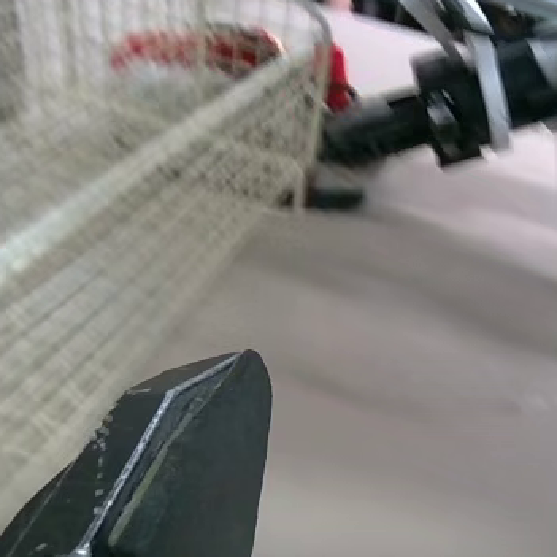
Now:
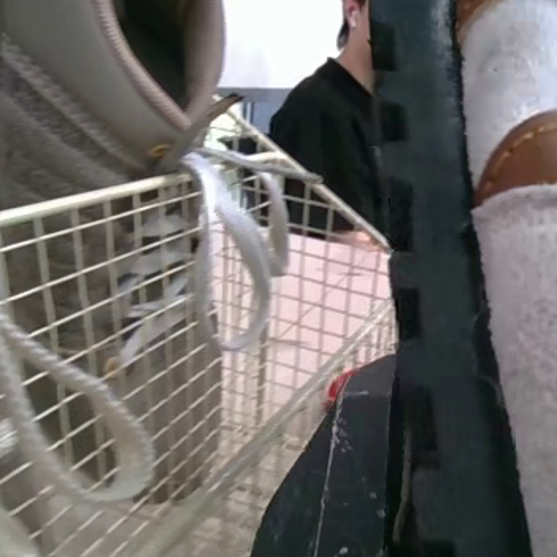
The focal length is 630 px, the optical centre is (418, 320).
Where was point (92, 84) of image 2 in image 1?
out of view
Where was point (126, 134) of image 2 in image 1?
out of view
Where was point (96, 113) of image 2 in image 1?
out of view
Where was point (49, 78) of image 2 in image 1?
out of view
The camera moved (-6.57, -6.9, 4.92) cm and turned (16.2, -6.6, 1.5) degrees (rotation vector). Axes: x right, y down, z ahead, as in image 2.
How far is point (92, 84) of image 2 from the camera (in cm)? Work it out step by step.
Match in image 1: out of view, so can't triangulate
Estimated depth ~ 16.1 cm
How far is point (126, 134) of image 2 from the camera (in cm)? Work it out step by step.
Match in image 1: out of view, so can't triangulate
Estimated depth ~ 17.3 cm
